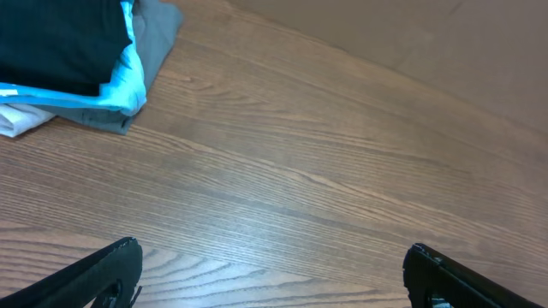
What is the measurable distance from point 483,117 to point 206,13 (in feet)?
2.54

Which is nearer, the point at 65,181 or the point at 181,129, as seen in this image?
the point at 65,181

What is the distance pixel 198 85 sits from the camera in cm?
47.5

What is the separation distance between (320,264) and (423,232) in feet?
0.74

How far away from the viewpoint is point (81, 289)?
2.63 inches

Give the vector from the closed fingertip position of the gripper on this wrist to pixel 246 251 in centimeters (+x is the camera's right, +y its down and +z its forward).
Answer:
(-3.7, 9.6, 27.7)

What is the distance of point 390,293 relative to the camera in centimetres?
41.8

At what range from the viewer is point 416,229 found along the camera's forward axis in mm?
494

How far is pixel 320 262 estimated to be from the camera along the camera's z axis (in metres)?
0.40

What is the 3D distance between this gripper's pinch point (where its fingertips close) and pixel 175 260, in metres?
0.29

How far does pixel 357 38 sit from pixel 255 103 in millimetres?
330

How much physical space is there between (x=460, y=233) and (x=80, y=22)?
0.68 meters

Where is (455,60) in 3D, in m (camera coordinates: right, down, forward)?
(0.442, -0.231, 0.673)

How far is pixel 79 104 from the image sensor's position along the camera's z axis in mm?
330

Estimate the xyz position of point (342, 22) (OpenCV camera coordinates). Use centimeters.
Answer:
(15.4, -29.8, 62.4)

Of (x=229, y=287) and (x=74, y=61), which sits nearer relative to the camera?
(x=74, y=61)

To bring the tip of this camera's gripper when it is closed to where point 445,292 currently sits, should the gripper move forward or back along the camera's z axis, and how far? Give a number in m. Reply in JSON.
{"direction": "back", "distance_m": 0.021}

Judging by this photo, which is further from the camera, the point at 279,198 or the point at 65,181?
the point at 279,198

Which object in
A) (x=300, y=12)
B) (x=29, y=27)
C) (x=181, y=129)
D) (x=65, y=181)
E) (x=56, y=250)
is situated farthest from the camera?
(x=300, y=12)

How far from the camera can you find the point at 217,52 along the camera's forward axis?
528mm

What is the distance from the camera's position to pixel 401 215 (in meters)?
0.50

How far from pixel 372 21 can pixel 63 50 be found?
578 mm

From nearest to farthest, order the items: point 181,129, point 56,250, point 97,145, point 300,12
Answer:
1. point 56,250
2. point 97,145
3. point 181,129
4. point 300,12

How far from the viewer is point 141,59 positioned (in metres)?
0.42

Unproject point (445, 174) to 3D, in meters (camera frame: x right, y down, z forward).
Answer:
(0.369, 0.044, 0.596)

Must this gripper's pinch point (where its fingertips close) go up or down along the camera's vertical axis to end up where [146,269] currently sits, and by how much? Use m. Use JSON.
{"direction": "down", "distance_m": 0.101}

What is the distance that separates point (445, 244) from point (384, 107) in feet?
1.01
